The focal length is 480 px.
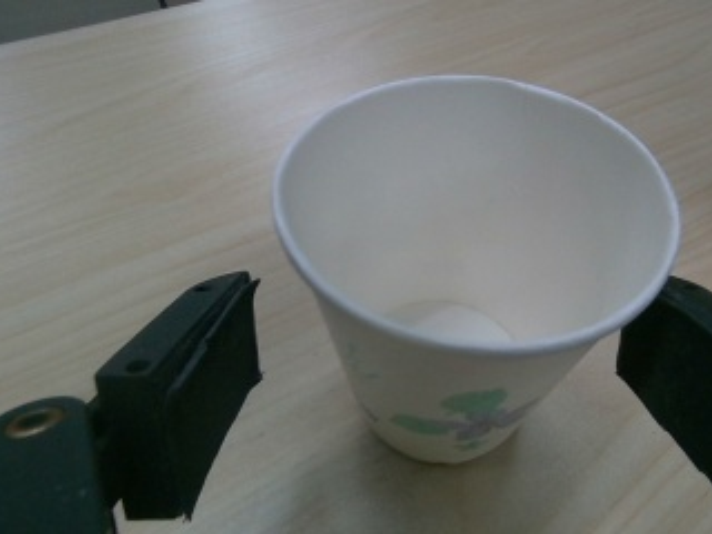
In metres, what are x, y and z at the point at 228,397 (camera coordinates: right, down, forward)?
(-0.021, 0.022, 0.083)

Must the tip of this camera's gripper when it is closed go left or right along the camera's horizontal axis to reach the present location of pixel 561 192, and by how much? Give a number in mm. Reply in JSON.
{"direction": "right", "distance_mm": 32}

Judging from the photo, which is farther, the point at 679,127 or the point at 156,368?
the point at 679,127

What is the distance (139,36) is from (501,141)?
0.914 ft

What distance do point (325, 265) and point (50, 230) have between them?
142mm

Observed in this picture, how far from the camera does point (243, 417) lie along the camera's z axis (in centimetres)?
14.7

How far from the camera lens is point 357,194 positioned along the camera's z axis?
122 mm

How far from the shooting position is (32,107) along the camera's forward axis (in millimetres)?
261

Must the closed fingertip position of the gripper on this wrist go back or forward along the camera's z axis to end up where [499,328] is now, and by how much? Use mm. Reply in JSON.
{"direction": "forward", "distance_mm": 45}

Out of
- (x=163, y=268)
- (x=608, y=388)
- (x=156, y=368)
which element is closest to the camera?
(x=156, y=368)

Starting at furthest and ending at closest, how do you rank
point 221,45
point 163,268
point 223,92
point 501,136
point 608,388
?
point 221,45
point 223,92
point 163,268
point 608,388
point 501,136

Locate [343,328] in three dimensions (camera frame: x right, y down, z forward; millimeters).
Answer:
(-2, 10, 82)

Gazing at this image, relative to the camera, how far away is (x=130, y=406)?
0.07 metres

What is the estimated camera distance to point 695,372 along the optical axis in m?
0.07

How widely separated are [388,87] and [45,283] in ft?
0.49

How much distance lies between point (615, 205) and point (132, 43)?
12.07 inches

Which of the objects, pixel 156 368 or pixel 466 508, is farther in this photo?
pixel 466 508

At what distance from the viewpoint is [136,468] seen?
0.07 metres

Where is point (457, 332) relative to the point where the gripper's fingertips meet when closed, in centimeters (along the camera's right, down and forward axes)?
(1.6, 1.4, 4.6)

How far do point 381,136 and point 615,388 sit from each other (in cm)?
10.5

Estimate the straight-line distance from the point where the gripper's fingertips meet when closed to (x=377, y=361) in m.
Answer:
0.03

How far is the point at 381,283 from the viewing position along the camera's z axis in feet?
0.50

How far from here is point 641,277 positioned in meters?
0.07

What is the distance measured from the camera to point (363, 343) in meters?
0.08

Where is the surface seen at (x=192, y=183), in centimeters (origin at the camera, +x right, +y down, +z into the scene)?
(-7.1, -3.6, 21.6)

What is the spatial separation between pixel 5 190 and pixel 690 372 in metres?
0.26

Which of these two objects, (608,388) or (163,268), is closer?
(608,388)
